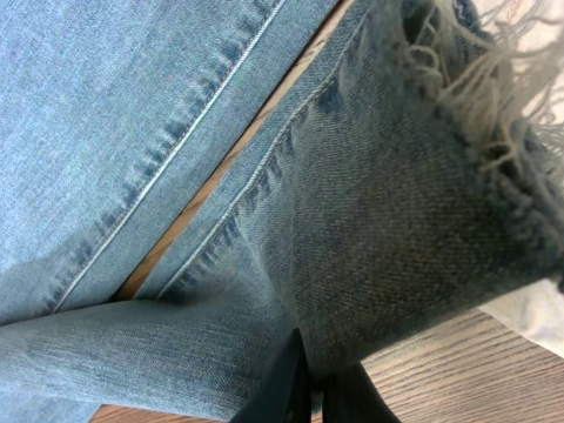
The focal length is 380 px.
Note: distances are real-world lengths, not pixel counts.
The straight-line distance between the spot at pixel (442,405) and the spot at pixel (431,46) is 19 centimeters.
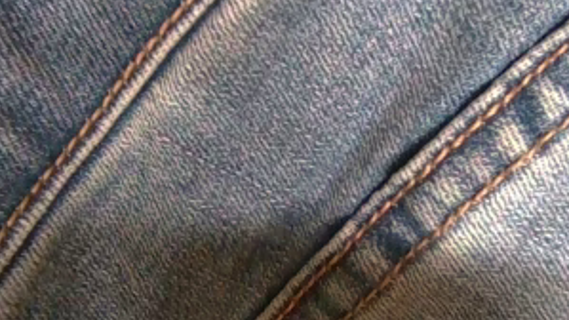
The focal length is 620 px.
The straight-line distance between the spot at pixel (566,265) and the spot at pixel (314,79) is 5 centimeters.
